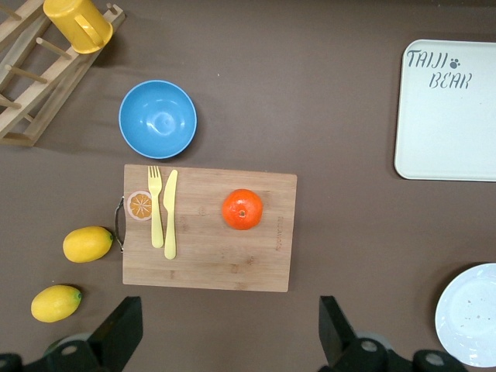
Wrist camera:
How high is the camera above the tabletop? 591 millimetres.
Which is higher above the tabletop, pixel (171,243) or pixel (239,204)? Pixel (239,204).
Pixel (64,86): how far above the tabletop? 15 millimetres.
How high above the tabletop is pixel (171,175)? 16 millimetres.
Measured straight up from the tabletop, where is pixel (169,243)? 17 millimetres.
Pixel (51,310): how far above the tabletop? 59 millimetres.
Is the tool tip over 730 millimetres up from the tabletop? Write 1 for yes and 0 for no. 0.
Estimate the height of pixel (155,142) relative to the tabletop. 18 millimetres.
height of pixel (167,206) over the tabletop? 17 millimetres.
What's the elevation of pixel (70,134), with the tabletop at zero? 0 millimetres.
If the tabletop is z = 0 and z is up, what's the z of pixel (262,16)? 0 millimetres.
